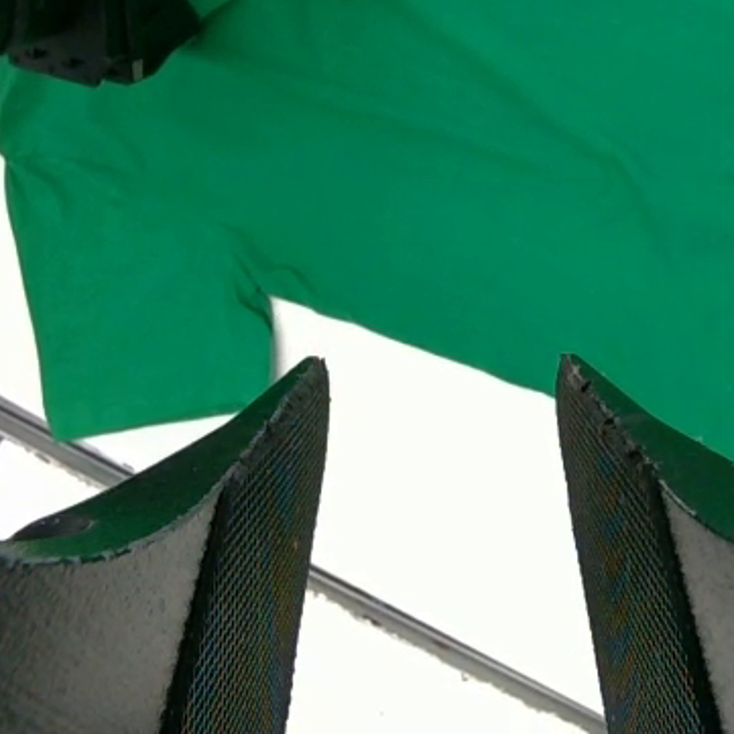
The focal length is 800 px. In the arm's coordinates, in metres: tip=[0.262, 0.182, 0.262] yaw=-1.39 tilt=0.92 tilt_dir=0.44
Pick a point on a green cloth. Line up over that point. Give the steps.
Green cloth: pixel (667, 68)
Spot straight below the gripper: (618, 295)
Error right in the picture ≈ 0.025 m
Error up in the picture ≈ 0.107 m
Picture right, in the arm's axes = (cos(yaw), sin(yaw)) = (cos(-1.39), sin(-1.39)) = (0.180, -0.984)
Picture up, in the arm's axes = (-sin(yaw), cos(yaw)) = (0.984, 0.180)
Move = error right × picture right + error up × picture up = 0.025 × (0.180, -0.984) + 0.107 × (0.984, 0.180) = (0.110, -0.005) m
Goal = tip + move = (0.262, 0.182) + (0.110, -0.005) = (0.372, 0.177) m
Length of the move = √(0.110² + (-0.005)²) = 0.110 m
Lined up before moving (within 0.02 m)? 0.110 ≥ 0.02, so no
